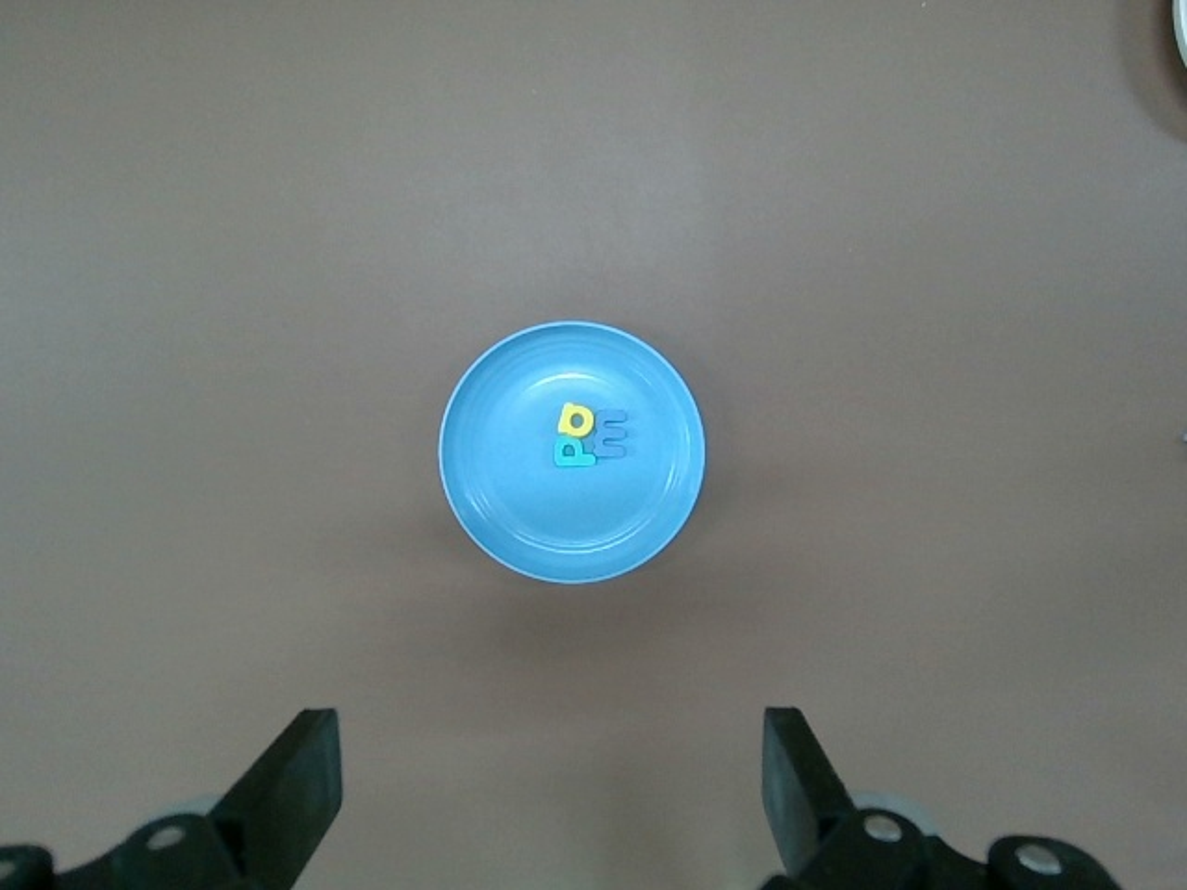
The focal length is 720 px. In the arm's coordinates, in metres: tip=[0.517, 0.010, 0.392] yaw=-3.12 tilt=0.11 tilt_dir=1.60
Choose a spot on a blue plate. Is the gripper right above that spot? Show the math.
Blue plate: at (570, 455)
Spot straight below the gripper: (585, 436)
Offset right in the image: about -0.011 m
Offset up in the image: about -0.014 m
Image right, in the arm's axes = (cos(yaw), sin(yaw)) = (cos(-3.12), sin(-3.12)) = (-1.000, -0.022)
Image up, in the arm's axes = (-sin(yaw), cos(yaw)) = (0.022, -1.000)
Move = offset right * image right + offset up * image up = -0.011 * (-1.000, -0.022) + (-0.014) * (0.022, -1.000) = (0.011, 0.014) m
New position = tip + move = (0.517, 0.010) + (0.011, 0.014) = (0.528, 0.024) m
Distance to move = sqrt(0.011^2 + 0.014^2) = 0.018 m
Lined up (within 0.02 m)? 0.018 < 0.02, so yes
